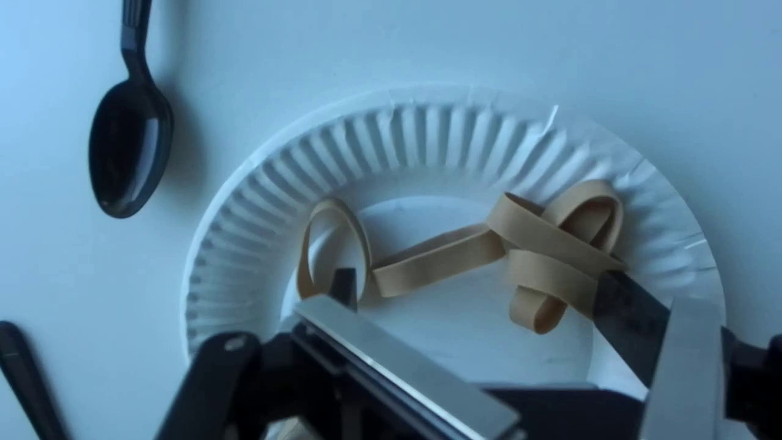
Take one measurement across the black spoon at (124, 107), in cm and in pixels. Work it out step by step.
Actual size ≈ 3.2 cm
Endpoints: (99, 104), (172, 114)
Size in pixels = sqrt((172 - 99)^2 + (114 - 104)^2) = 74 px
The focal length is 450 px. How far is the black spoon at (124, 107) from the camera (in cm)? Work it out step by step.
Depth = focal length * actual size / size in pixels = 450 * 3.2 / 74 = 19.5 cm
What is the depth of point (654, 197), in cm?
16.3
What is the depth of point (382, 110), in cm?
16.2
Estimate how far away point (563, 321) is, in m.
0.192
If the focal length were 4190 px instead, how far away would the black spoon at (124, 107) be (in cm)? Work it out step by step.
Depth = focal length * actual size / size in pixels = 4190 * 3.2 / 74 = 181.2 cm
